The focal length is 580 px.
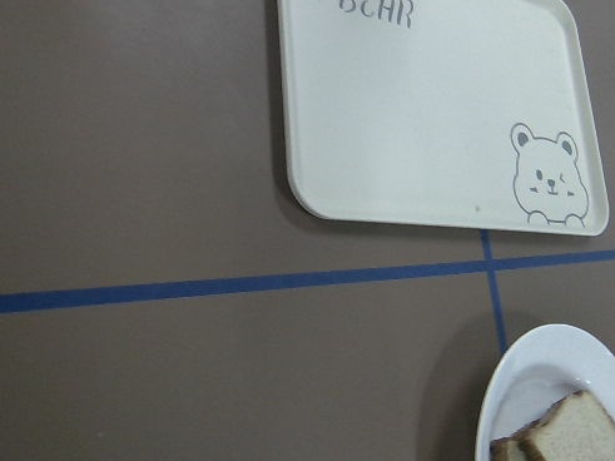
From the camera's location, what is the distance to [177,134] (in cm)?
35.9

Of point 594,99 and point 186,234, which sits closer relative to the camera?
point 186,234

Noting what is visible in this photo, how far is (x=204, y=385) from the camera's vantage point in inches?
13.29

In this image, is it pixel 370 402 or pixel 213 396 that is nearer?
pixel 213 396

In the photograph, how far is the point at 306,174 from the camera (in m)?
0.41

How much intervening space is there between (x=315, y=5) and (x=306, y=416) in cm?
30.1

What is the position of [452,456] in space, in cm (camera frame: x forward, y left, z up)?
(44.1, -10.9, -16.9)

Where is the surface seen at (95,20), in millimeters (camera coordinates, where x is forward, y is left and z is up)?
(343, 127, 126)

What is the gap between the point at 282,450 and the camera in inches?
14.12

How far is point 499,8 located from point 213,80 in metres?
0.35

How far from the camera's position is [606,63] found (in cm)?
71.1

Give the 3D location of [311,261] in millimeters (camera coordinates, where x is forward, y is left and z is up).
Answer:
(400, -2, -21)

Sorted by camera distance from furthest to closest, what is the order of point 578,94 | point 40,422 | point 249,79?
point 578,94 → point 249,79 → point 40,422

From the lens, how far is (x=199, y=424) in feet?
1.09

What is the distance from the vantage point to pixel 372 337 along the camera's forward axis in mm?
419

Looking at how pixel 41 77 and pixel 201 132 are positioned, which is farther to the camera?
pixel 201 132

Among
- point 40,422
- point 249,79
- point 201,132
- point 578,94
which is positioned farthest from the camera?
point 578,94

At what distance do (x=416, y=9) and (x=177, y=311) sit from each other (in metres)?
0.35

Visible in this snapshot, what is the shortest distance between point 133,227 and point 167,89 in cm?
9.3

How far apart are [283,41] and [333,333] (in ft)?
0.69

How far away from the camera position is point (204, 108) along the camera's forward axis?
0.37 metres

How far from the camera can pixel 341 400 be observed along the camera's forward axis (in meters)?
0.39

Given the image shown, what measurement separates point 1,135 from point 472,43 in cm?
42.8
